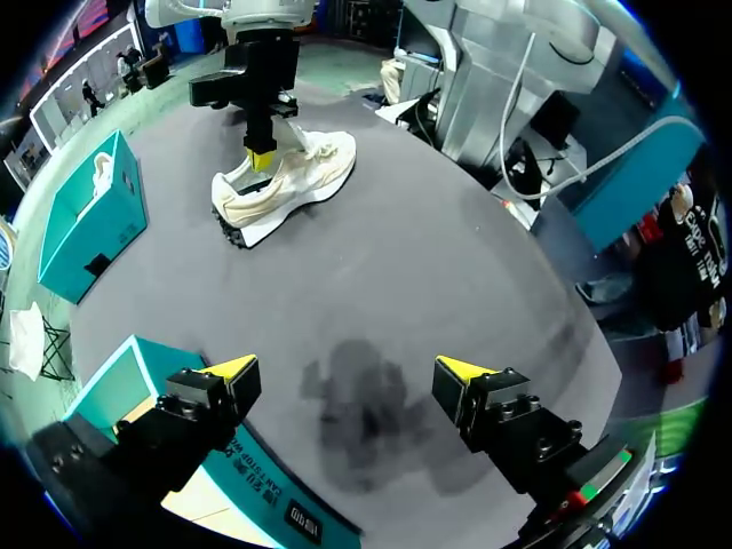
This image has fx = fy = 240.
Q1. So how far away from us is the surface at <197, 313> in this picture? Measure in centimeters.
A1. 30.9cm.

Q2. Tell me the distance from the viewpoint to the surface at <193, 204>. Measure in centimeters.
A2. 39.0cm.

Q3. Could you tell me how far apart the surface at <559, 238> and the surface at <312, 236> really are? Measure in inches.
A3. 63.2in.

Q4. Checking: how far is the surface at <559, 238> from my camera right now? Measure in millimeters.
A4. 1162mm.

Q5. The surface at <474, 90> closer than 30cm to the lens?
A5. No.

